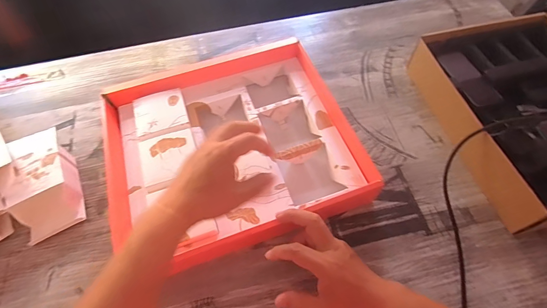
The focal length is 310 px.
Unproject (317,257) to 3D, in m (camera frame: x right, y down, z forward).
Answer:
(0.051, 0.120, 0.364)

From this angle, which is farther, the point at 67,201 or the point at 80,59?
the point at 80,59

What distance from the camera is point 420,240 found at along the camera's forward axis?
1.532 feet

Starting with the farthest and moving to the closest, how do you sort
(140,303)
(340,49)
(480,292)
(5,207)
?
(340,49) > (5,207) > (480,292) > (140,303)

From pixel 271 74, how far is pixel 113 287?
46.1 centimetres

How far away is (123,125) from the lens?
0.549 m

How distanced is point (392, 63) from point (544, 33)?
0.260 metres

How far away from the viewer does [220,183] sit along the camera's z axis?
0.331 meters

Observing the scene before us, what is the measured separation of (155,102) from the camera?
0.552 metres

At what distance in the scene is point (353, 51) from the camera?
68.3 centimetres

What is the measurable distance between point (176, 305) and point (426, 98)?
0.553 meters

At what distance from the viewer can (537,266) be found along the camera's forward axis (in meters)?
0.444

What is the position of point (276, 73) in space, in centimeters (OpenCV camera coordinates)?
(0.5, -15.9, 62.1)

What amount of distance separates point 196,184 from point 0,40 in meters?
2.007

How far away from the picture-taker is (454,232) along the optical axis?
46.2 cm

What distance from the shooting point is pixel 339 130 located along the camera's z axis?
524 millimetres

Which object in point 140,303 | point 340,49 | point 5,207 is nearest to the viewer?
point 140,303

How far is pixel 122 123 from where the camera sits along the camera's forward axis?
55.2 centimetres

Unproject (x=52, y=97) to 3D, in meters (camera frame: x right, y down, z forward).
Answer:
(-0.457, -0.117, 0.647)

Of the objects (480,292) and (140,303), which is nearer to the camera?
(140,303)

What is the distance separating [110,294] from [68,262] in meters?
0.249

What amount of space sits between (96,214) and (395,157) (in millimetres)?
508
